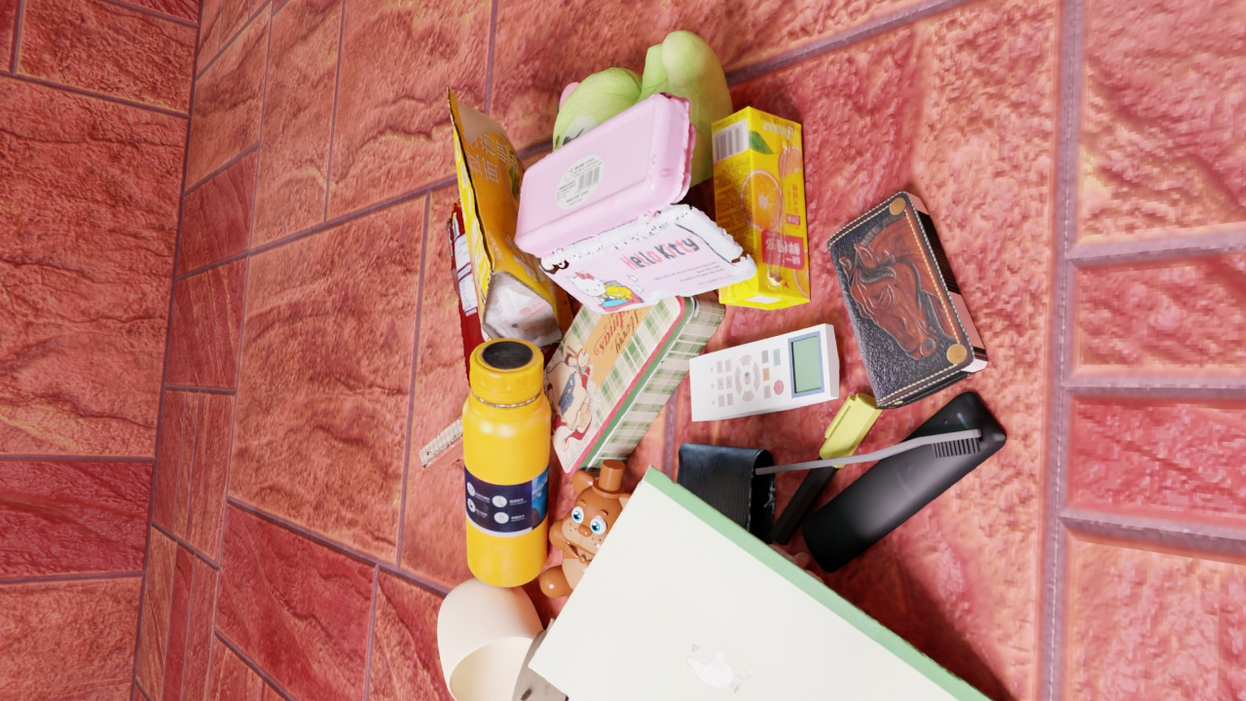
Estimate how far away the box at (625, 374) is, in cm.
76.4
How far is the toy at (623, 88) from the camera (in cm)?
73.2
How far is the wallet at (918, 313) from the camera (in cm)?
56.2
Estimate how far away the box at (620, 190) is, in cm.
63.9
